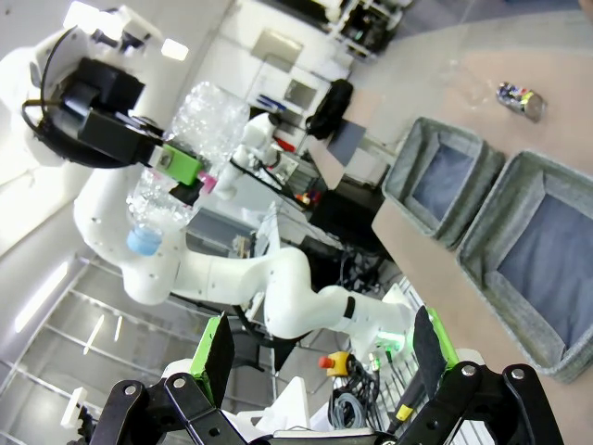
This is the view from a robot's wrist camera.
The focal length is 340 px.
<question>distance camera the spot at (573,233)
A. 37 centimetres
B. 24 centimetres</question>
<answer>A</answer>
<question>What's the extra depth of the spot at (177,15) beyond the spot at (372,204)?
A. 199 centimetres
B. 109 centimetres</question>
<answer>B</answer>
<question>Distance of the spot at (252,190) from the lens?
A. 150 centimetres
B. 264 centimetres
C. 465 centimetres
D. 819 centimetres</question>
<answer>B</answer>
<question>How far into the scene is the spot at (258,161), counting from the camera?
A. 290 centimetres
B. 188 centimetres
C. 121 centimetres</question>
<answer>B</answer>
